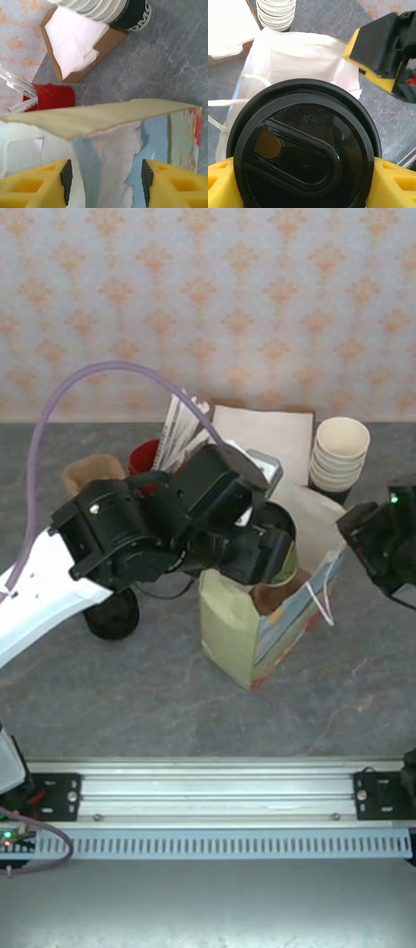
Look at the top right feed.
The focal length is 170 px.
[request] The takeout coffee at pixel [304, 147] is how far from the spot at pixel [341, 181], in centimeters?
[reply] Approximately 2.5 cm
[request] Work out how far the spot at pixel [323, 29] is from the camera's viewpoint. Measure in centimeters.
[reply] Approximately 56.3 cm
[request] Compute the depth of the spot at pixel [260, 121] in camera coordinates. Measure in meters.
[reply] Approximately 0.081 m
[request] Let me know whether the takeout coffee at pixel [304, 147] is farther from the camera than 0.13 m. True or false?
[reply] False
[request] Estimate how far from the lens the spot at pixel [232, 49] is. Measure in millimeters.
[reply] Approximately 434 mm
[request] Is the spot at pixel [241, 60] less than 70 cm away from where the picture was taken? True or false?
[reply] True
